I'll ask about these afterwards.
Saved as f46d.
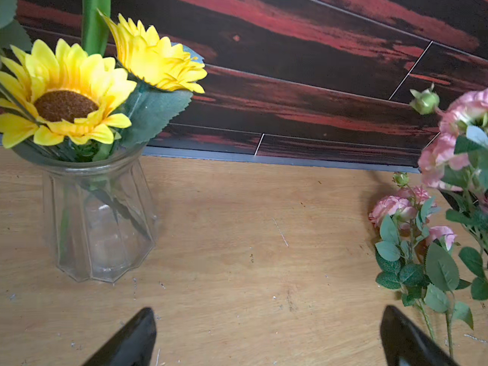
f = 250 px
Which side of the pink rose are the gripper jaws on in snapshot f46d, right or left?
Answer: left
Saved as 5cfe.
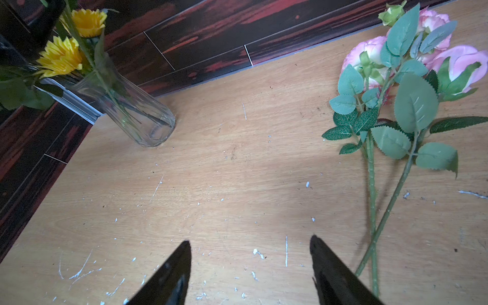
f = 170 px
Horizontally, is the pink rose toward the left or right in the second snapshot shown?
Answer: right
